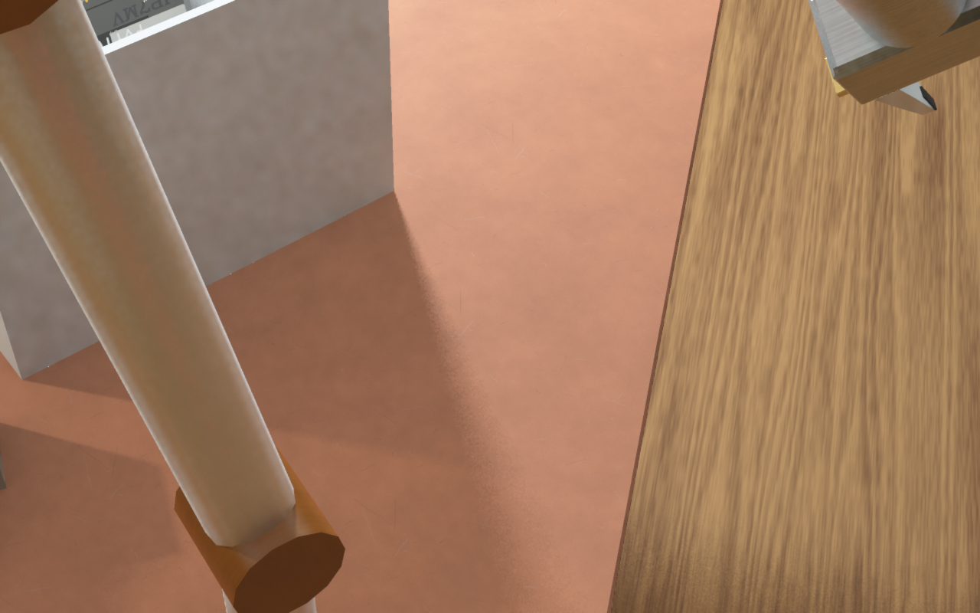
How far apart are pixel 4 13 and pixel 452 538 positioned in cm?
56.1

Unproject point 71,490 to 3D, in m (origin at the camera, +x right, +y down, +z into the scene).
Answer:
(-0.258, 0.113, 0.937)

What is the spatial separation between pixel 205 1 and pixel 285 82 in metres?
0.285

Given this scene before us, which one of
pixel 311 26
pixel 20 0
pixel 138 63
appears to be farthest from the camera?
pixel 311 26

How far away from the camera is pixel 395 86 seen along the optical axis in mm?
1206

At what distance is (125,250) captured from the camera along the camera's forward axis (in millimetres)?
513

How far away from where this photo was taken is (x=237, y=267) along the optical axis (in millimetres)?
1065

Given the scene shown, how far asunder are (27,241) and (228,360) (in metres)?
0.383

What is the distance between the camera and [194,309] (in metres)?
0.556

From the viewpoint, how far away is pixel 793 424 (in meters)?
1.904

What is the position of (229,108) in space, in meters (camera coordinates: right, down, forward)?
(-0.165, -0.126, 0.966)

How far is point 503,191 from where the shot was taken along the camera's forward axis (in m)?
1.127

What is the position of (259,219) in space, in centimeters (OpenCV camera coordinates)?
(-15.9, -6.0, 104.9)

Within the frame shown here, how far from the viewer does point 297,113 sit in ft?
3.309

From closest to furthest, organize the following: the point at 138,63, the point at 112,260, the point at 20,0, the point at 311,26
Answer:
the point at 20,0, the point at 112,260, the point at 138,63, the point at 311,26

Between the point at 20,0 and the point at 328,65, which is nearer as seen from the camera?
the point at 20,0

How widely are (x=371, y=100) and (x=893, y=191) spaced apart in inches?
52.19

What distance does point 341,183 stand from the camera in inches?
42.57

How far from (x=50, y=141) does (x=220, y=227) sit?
0.564 metres

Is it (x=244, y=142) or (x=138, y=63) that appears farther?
(x=244, y=142)

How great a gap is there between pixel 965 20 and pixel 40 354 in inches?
24.20

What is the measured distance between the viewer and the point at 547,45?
1.246 meters

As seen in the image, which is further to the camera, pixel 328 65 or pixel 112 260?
pixel 328 65
